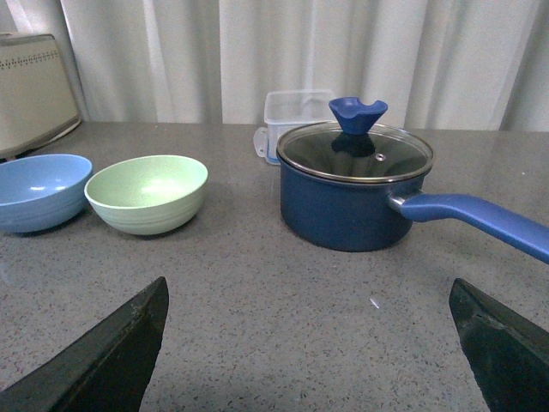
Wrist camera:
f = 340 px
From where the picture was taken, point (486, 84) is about 67.7cm away.
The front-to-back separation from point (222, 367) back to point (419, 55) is 41.8cm.
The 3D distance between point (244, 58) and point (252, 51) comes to 2.2cm.
